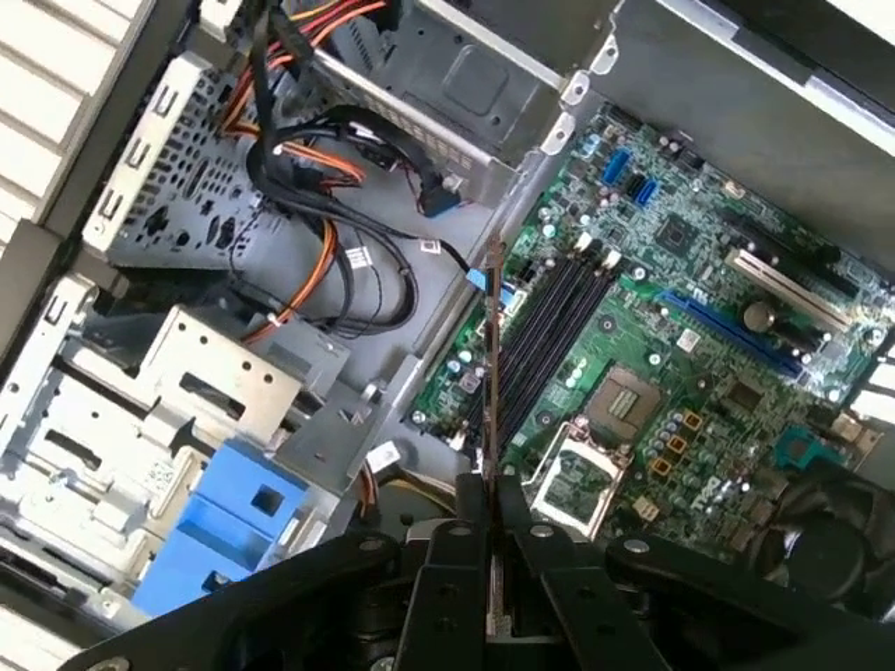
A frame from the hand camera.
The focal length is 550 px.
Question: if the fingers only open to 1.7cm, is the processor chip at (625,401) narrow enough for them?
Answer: nope

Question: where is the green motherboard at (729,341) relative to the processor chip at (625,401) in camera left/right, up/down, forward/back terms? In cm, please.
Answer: right by 6.7cm; up by 4.0cm; back by 0.6cm

